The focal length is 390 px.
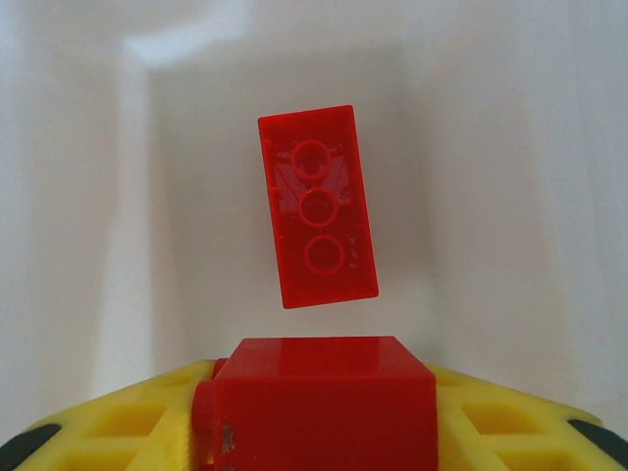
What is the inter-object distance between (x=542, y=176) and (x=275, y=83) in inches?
4.29

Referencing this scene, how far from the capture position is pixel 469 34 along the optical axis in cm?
14.5

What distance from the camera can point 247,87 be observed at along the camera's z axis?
15.1 centimetres

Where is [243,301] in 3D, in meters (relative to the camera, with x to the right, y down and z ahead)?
(-0.025, 0.025, 0.150)

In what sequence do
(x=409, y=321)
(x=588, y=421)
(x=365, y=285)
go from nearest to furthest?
(x=588, y=421) < (x=365, y=285) < (x=409, y=321)

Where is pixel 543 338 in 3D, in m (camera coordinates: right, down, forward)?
(0.090, 0.039, 0.147)

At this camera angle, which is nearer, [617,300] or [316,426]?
[316,426]

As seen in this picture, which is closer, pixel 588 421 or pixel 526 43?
pixel 588 421

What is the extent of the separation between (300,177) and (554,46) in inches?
4.37

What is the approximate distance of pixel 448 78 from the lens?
0.147m

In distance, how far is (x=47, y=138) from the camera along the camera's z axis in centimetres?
15.2

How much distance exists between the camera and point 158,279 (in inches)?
5.93

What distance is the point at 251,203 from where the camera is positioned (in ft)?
0.494

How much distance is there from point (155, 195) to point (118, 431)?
0.099m

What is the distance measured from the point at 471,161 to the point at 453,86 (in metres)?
0.030

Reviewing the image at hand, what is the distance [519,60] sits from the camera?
14.5 centimetres

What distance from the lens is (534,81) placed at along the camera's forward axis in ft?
0.480

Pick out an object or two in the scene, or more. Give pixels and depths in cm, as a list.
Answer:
- upturned red brick [317, 206]: 12.5 cm
